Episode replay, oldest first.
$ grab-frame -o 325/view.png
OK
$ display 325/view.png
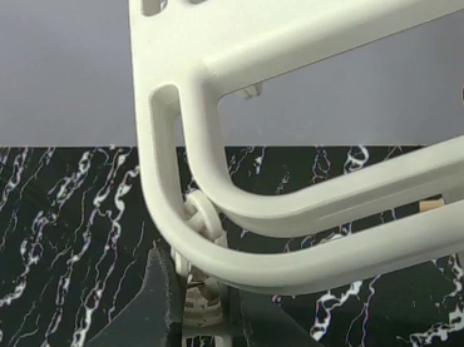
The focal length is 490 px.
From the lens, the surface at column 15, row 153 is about 91.4cm away.
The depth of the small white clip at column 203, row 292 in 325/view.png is 11.8cm.
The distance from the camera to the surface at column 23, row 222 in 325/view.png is 81.0cm.
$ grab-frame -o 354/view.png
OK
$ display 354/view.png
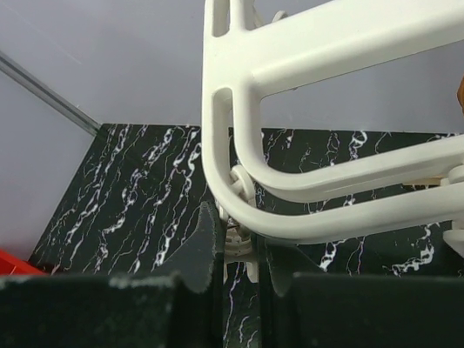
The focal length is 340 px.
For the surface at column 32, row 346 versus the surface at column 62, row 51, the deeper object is the surface at column 62, row 51.
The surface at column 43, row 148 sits 90.4cm from the camera.
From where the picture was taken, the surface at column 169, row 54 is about 57.8cm away.
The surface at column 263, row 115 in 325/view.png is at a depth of 62.8cm.
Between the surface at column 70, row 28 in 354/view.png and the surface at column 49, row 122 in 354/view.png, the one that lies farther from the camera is the surface at column 49, row 122 in 354/view.png.
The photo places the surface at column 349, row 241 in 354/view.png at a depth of 52.7cm.
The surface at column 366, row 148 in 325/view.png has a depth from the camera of 62.9cm.
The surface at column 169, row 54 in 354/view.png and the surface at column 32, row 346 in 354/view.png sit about 59.5cm from each other.
